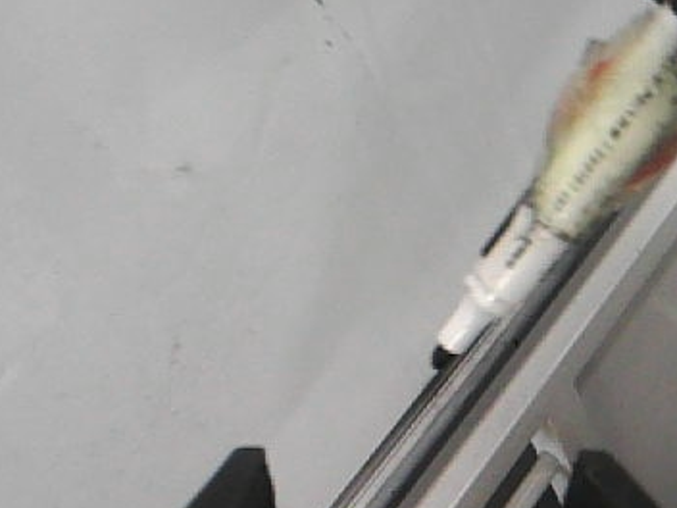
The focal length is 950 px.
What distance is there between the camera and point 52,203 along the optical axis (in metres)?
0.203

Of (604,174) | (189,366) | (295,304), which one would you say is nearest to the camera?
(604,174)

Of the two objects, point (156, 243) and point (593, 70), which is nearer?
point (593, 70)

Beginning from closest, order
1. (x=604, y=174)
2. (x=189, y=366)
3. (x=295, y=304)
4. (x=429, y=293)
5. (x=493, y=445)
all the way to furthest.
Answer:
(x=604, y=174)
(x=189, y=366)
(x=295, y=304)
(x=429, y=293)
(x=493, y=445)

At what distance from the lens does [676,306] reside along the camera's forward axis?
466mm

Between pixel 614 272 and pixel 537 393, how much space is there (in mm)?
64

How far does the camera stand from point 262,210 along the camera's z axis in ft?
0.802

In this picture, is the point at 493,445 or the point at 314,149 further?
the point at 493,445

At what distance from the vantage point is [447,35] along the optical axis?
272mm

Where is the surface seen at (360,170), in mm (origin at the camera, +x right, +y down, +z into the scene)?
(6, -23, 265)

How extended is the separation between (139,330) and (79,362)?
0.051 feet

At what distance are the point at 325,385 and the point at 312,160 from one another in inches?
2.86

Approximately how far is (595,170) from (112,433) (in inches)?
5.13

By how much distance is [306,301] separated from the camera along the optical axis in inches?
10.51

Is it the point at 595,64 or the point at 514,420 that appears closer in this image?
the point at 595,64

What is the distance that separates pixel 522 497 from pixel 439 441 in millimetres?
84

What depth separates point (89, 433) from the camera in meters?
0.229

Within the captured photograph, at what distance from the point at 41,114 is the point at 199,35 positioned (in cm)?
4.0

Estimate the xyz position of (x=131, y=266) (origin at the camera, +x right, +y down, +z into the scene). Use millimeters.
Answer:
(-47, 3, 222)

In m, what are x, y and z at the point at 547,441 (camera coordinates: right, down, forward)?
(0.089, 0.080, 0.398)

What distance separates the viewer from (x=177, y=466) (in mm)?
253

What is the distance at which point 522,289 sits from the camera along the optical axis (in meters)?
0.194

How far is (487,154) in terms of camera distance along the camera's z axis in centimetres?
30.5
